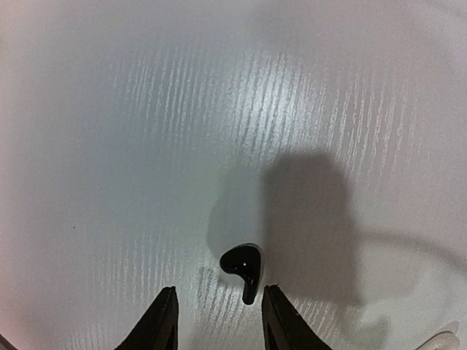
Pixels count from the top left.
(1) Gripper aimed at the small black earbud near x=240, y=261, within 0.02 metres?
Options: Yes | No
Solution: Yes
